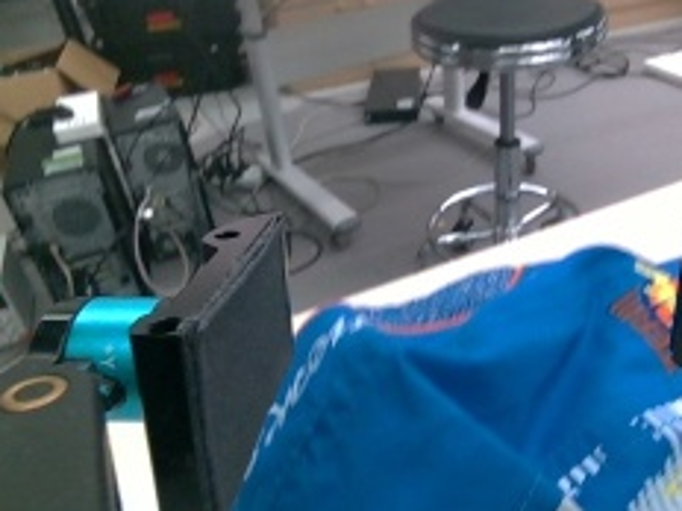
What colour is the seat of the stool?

The seat of the stool is black.

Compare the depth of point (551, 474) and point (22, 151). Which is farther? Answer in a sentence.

Between point (551, 474) and point (22, 151), the object deeper in the scene is point (22, 151).

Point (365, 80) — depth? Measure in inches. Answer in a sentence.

Point (365, 80) appears at a camera distance of 96.6 inches.

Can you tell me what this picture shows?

It shows a blue cloth with embroidered or printed designs on a white table, with a stool, computer towers and tangled cables on the floor behind it.

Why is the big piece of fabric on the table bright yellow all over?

It isn't; the fabric is mostly blue.

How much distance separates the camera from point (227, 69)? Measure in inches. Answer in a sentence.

Looking through the camera, point (227, 69) is about 100.9 inches away.

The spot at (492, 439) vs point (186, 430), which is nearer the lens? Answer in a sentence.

Depth-wise, of the spot at (492, 439) and point (186, 430), the nearer is point (186, 430).

